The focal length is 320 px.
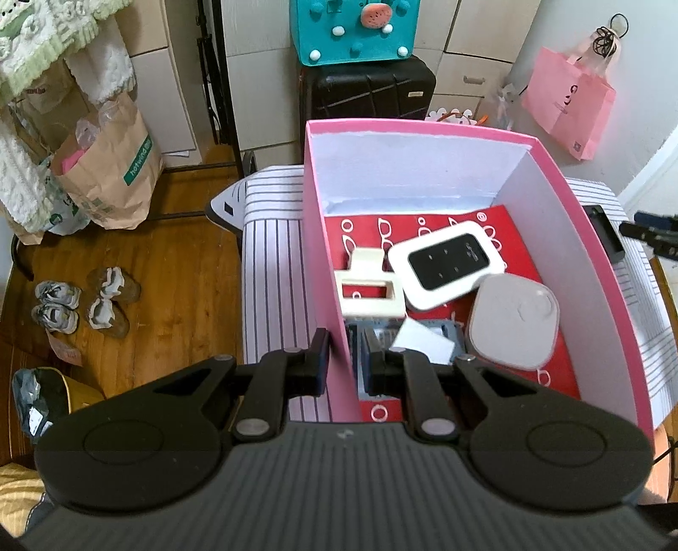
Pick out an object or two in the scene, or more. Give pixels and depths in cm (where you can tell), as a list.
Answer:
- pink box [322,263]
- cream hair clip [368,293]: 23.3 cm
- striped cloth table [276,271]: 26.1 cm
- white card [424,346]
- grey rounded case [513,324]: 21.1 cm
- white pocket router [447,265]: 25.0 cm

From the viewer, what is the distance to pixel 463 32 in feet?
2.624

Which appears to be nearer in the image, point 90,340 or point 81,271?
point 90,340

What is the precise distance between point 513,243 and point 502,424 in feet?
0.855

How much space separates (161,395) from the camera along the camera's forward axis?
62mm

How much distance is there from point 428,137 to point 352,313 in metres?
0.142

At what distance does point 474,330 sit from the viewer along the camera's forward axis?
0.215m

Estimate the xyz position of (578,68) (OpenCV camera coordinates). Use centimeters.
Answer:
(73.3, -60.3, 63.1)

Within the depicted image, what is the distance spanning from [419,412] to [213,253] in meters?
1.044

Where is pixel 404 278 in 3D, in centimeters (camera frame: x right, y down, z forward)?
(4.9, 1.2, 24.3)

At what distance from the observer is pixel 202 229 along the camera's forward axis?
1.041 m

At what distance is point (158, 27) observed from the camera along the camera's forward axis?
2.047 ft

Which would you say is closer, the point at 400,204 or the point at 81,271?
the point at 400,204

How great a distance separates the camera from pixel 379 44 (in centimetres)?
65.1

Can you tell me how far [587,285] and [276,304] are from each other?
0.254 m

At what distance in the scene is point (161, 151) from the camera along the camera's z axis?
1.058 meters

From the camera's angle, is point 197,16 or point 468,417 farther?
point 197,16

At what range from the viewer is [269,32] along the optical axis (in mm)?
677
